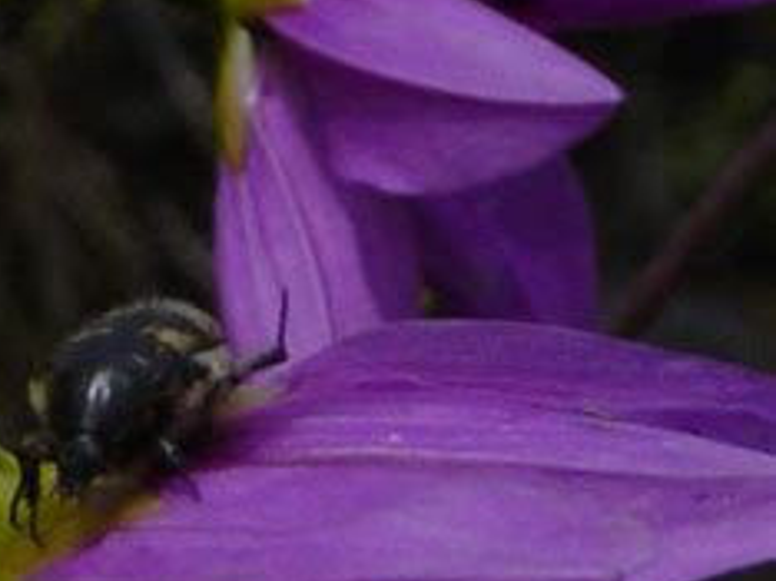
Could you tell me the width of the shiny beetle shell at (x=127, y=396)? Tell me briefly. 1.2 cm
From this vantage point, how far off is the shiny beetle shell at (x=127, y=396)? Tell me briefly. Around 36.4 cm.
